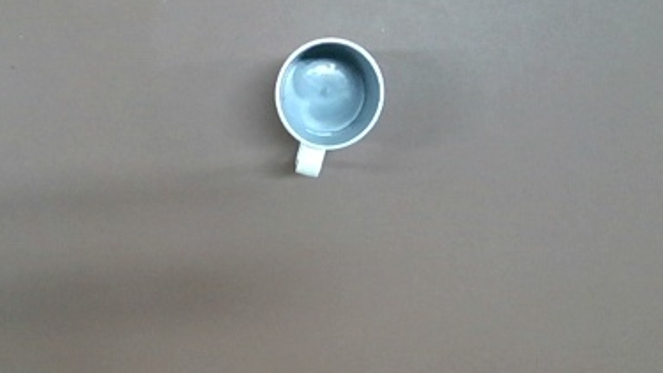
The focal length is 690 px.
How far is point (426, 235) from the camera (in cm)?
62.7
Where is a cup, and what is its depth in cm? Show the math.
Pixel: (327, 92)
Opposite edges: (280, 119), (385, 85)
Apparent span = sqrt((385 - 280)^2 + (119 - 85)^2) = 110 px
Physical span ≈ 9.1 cm
Distance from the camera = focal length * physical span / apparent span = 690 * 9.1 / 110 = 57.1 cm
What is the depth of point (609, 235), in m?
0.62
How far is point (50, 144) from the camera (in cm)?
63.3
